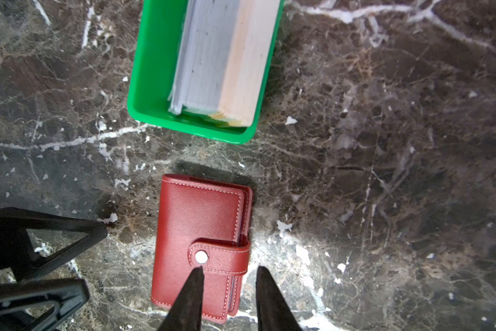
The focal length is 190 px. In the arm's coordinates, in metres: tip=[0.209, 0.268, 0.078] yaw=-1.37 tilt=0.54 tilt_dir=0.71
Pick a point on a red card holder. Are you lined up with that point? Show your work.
Red card holder: pixel (205, 208)
Where the gripper would land: (246, 237)
Error right in the picture ≈ -0.031 m
Error up in the picture ≈ 0.023 m
Picture right, in the arm's axes = (cos(yaw), sin(yaw)) = (cos(-1.37), sin(-1.37)) = (0.199, -0.980)
Picture up, in the arm's axes = (-sin(yaw), cos(yaw)) = (0.980, 0.199)
Move = error right * picture right + error up * picture up = -0.031 * (0.199, -0.980) + 0.023 * (0.980, 0.199) = (0.016, 0.035) m
New position = tip + move = (0.209, 0.268) + (0.016, 0.035) = (0.225, 0.303) m
Distance to move = sqrt(0.016^2 + 0.035^2) = 0.038 m
Lined up (within 0.02 m)? 0.038 >= 0.02, so no
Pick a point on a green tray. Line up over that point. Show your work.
Green tray: pixel (164, 11)
Where the gripper would land: (246, 237)
Error right in the picture ≈ -0.057 m
Error up in the picture ≈ 0.163 m
Picture right, in the arm's axes = (cos(yaw), sin(yaw)) = (cos(-1.37), sin(-1.37)) = (0.199, -0.980)
Picture up, in the arm's axes = (-sin(yaw), cos(yaw)) = (0.980, 0.199)
Move = error right * picture right + error up * picture up = -0.057 * (0.199, -0.980) + 0.163 * (0.980, 0.199) = (0.148, 0.088) m
New position = tip + move = (0.209, 0.268) + (0.148, 0.088) = (0.357, 0.356) m
Distance to move = sqrt(0.148^2 + 0.088^2) = 0.172 m
Lined up already (within 0.02 m)? 0.172 >= 0.02, so no
